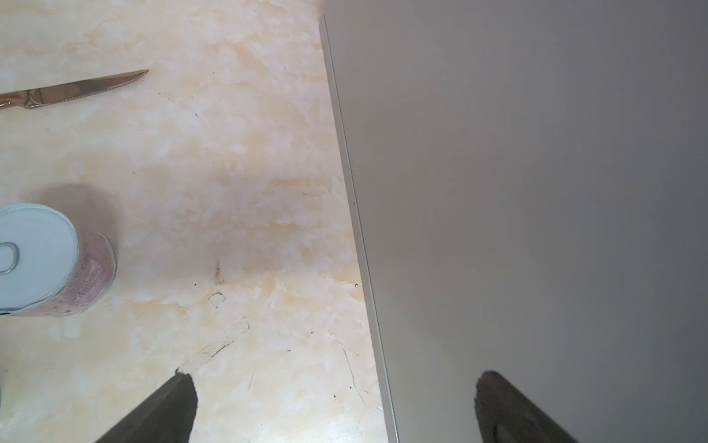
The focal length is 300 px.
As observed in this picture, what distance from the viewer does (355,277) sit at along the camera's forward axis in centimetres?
32.6

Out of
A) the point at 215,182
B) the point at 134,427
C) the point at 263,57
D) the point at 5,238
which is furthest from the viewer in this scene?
the point at 263,57

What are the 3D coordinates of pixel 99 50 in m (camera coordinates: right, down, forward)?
(-0.288, -0.181, 0.313)

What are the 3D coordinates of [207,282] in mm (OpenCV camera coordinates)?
(-144, 55, 279)

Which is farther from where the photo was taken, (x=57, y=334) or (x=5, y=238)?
(x=57, y=334)

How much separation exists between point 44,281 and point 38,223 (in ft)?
0.135

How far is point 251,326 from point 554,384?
23.8 cm

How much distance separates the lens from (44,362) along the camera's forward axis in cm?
22.4

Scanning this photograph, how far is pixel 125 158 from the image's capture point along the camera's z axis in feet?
0.947

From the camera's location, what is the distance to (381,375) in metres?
0.299

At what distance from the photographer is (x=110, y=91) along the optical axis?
30.3 centimetres

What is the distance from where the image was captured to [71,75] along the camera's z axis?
0.970ft

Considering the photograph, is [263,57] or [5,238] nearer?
[5,238]

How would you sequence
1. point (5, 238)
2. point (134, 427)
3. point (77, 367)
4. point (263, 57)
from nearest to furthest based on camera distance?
point (134, 427) < point (5, 238) < point (77, 367) < point (263, 57)

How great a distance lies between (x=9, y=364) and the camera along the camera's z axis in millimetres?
217

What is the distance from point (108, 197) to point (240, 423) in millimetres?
236

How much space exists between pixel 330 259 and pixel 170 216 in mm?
170

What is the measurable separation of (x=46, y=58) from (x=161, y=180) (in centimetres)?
17.8

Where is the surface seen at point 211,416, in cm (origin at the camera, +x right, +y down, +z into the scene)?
(-12.5, 15.9, 24.9)

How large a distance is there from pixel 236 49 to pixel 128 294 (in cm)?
29.6

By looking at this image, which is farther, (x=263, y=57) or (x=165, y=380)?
(x=263, y=57)

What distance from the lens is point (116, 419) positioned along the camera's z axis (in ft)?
0.749

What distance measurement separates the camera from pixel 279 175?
0.335m
